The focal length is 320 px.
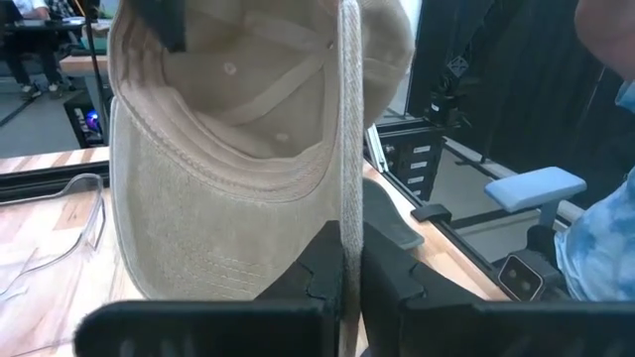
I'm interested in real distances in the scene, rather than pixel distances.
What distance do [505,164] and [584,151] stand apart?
53.7cm

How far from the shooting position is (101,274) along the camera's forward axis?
40.5cm

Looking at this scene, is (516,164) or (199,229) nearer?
(199,229)

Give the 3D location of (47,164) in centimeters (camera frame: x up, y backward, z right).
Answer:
(3.5, -63.5, -54.5)

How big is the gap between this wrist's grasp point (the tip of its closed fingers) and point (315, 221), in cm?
3.9

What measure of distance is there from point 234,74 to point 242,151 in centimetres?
4.2

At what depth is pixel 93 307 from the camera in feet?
1.19

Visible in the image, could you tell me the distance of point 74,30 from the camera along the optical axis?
3431mm

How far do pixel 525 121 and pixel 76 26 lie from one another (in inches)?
171.34

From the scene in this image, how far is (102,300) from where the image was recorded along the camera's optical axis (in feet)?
1.22

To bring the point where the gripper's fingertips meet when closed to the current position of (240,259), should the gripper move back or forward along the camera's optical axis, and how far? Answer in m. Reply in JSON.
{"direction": "forward", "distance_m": 0.054}

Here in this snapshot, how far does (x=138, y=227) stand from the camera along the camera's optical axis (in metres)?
0.17

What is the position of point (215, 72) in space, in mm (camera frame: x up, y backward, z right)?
(60, -177, -57)

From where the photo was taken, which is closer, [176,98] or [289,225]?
[289,225]

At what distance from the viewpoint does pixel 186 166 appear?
6.77 inches

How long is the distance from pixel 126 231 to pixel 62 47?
179.87 inches

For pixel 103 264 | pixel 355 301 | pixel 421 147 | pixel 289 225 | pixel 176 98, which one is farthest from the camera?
pixel 421 147

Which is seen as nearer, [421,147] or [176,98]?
[176,98]

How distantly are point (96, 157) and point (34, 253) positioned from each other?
0.28 m

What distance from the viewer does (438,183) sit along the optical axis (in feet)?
7.31

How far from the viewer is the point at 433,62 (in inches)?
110.07

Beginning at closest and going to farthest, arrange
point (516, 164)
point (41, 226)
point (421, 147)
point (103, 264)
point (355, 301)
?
point (355, 301), point (103, 264), point (41, 226), point (421, 147), point (516, 164)

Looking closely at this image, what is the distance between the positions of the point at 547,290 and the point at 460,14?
261.7 centimetres

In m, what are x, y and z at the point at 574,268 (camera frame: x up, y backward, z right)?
(-0.187, -0.684, 0.550)

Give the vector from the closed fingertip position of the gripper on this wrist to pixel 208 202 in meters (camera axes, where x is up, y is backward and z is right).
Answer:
(0.008, -0.060, -0.069)

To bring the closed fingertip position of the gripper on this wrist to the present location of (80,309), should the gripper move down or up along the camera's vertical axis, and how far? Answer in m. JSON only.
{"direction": "down", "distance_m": 0.126}

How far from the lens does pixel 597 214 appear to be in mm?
677
